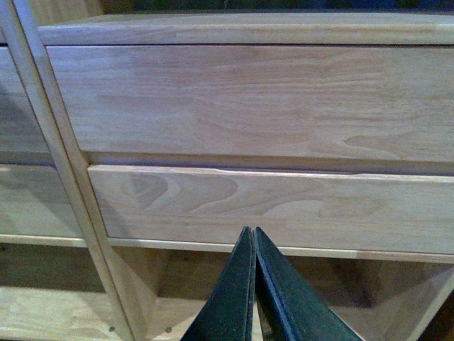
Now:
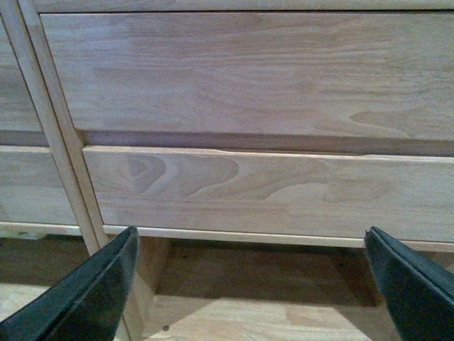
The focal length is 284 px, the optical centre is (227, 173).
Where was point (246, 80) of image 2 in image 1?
[244, 107]
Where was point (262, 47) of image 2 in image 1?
[259, 78]
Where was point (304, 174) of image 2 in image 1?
[300, 192]
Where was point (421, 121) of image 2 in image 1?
[412, 144]
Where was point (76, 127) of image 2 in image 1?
[81, 149]
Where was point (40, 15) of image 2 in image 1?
[46, 48]
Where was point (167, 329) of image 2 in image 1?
[169, 331]
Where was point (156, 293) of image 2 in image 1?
[158, 295]
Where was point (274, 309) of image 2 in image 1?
hidden
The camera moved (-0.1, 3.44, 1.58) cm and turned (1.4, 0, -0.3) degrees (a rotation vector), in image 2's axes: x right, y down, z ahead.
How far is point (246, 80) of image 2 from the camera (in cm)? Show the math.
Same point in image 1: (244, 107)
Lens distortion: small
Corrected for the turn = (244, 107) rotated by (-1.4, 0, 0.3) degrees = (244, 114)
Parallax in y = 114 − 80 = 34 px
Pixels from centre = 114 − 173 = -59 px
Depth = (focal length × move down − pixels from centre × move ahead) / parallax = (284 × 3.44 − (-59) × 1.58) / 34 = (976.96 − (-93.22)) / 34 = 1070.18 / 34 = 31.5 cm
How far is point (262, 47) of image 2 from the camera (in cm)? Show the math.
Same point in image 1: (259, 78)
Lens distortion: small
Corrected for the turn = (259, 78) rotated by (-1.4, 0, 0.3) degrees = (259, 86)
Parallax in y = 86 − 47 = 39 px
Pixels from centre = 86 − 173 = -87 px
Depth = (focal length × move down − pixels from centre × move ahead) / parallax = (284 × 3.44 − (-87) × 1.58) / 39 = (976.96 − (-137.46)) / 39 = 1114.42 / 39 = 28.6 cm
